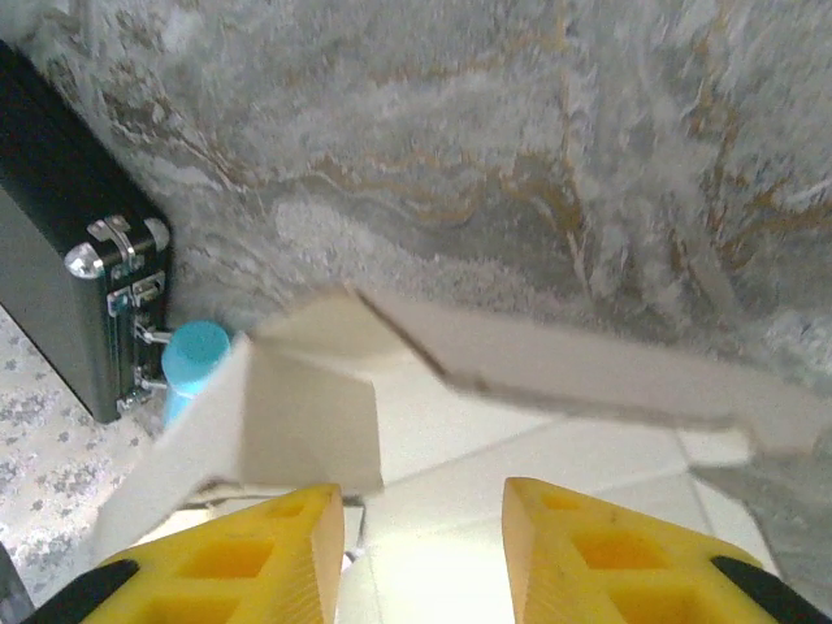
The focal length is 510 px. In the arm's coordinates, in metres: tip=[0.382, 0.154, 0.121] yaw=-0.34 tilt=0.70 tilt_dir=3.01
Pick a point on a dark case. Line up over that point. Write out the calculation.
Dark case: at (85, 239)
Spot straight below the gripper: (629, 282)
Gap right in the picture ≈ -0.298 m
Gap up in the picture ≈ -0.045 m, ignoring height (the point only appears above the landing spot because of the viewpoint)
Picture right, in the arm's axes = (cos(yaw), sin(yaw)) = (cos(-0.34), sin(-0.34)) = (0.943, -0.333)
Picture up, in the arm's axes = (-sin(yaw), cos(yaw)) = (0.333, 0.943)
Move = gap right × picture right + gap up × picture up = -0.298 × (0.943, -0.333) + (-0.045) × (0.333, 0.943) = (-0.296, 0.057) m
Goal = tip + move = (0.382, 0.154) + (-0.296, 0.057) = (0.086, 0.211) m
Length of the move = √((-0.296)² + 0.057²) = 0.301 m
Lined up to begin with (within 0.02 m)? 0.301 ≥ 0.02, so no
